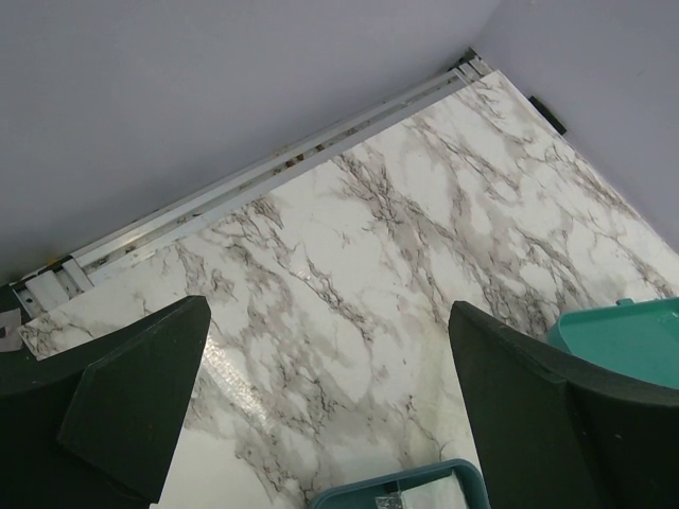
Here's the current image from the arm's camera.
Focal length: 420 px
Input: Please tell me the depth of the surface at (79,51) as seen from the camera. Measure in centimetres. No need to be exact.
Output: It's about 24 centimetres away.
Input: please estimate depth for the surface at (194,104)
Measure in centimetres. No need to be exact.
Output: Maybe 34 centimetres.
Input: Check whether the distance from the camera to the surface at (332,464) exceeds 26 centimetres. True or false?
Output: True.
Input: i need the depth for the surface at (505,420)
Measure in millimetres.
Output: Around 96 millimetres.
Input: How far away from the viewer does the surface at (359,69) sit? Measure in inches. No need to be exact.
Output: I'd say 19 inches.
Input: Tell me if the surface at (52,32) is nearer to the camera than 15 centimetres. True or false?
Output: False.
